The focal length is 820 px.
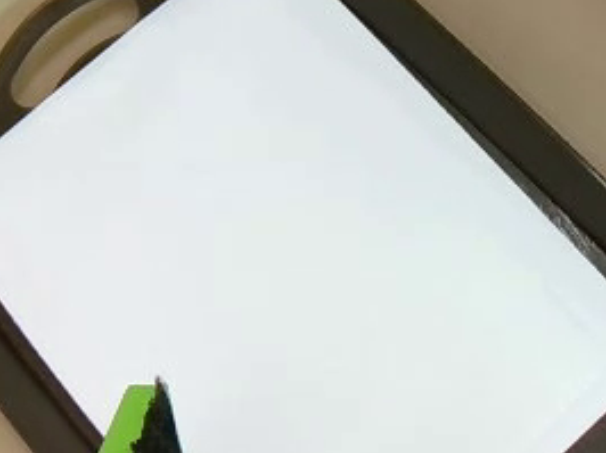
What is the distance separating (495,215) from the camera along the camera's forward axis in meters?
0.401

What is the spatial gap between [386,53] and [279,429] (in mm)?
199

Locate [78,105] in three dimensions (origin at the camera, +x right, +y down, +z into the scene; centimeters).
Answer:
(-12.2, -6.4, 43.0)

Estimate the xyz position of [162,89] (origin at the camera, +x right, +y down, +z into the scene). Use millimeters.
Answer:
(-75, -72, 428)

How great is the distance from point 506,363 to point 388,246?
8.2 centimetres

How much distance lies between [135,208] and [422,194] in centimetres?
14.6

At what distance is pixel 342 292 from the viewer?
1.314 feet

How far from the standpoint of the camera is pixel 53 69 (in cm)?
43.4

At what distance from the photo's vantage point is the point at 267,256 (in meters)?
0.407

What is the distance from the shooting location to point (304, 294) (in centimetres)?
40.2

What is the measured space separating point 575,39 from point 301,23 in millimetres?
149

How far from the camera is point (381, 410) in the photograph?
15.31 inches

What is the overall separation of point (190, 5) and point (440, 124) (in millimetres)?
151

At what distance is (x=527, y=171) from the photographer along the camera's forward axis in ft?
1.322

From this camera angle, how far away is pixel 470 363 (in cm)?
38.9

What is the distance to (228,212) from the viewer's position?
41.3 cm

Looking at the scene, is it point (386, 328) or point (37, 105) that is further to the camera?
point (37, 105)

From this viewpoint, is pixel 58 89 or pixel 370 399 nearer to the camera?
pixel 370 399

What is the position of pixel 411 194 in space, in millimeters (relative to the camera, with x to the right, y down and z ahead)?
(54, -16, 407)

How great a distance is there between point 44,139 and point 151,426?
13.17 inches

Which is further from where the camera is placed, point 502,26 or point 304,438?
point 502,26
